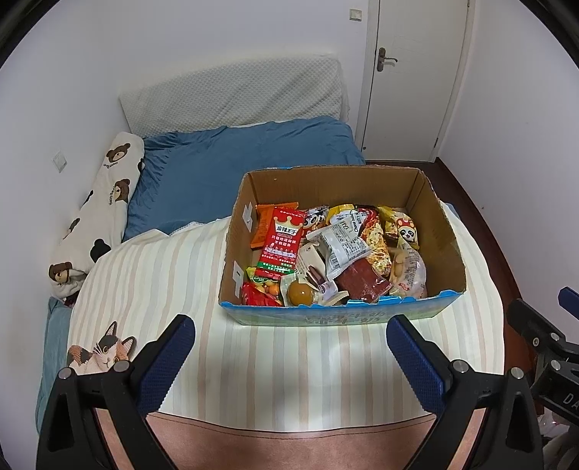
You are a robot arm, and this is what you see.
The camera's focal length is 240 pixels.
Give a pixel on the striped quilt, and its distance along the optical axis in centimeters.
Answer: 196,294, 38.2 centimeters
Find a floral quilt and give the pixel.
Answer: Not in frame.
